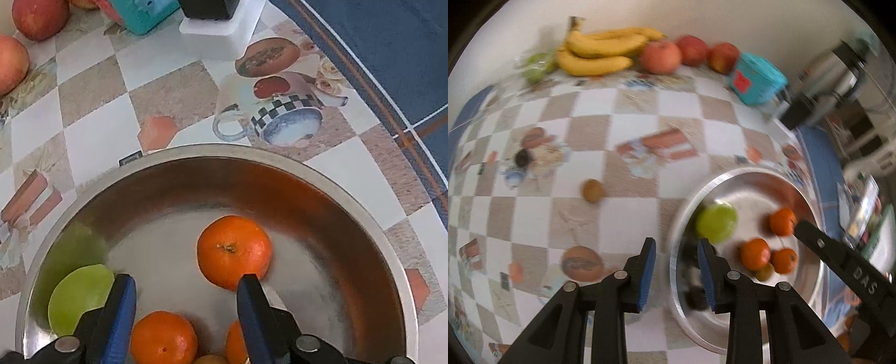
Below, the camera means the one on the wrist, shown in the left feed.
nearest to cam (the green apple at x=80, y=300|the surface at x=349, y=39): the green apple at x=80, y=300
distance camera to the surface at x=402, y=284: 5.3 inches
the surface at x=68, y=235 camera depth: 7.5 inches
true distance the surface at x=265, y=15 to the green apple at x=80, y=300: 10.5 inches
